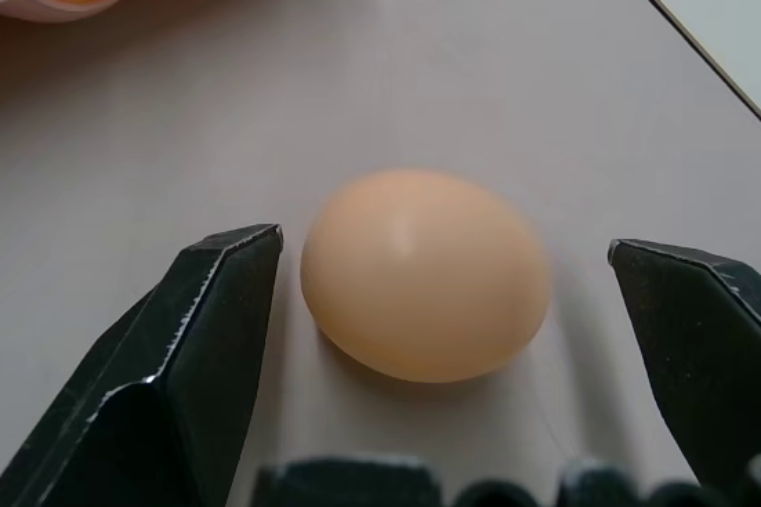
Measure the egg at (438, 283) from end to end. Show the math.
Actual size ≈ 4.3 cm
Opposite edges: (315, 222), (535, 332)
Size in the image = √((535 - 315)² + (332 - 222)²) = 246 px
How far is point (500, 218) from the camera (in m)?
0.094
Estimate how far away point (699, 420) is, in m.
0.074
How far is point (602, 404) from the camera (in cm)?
11.3
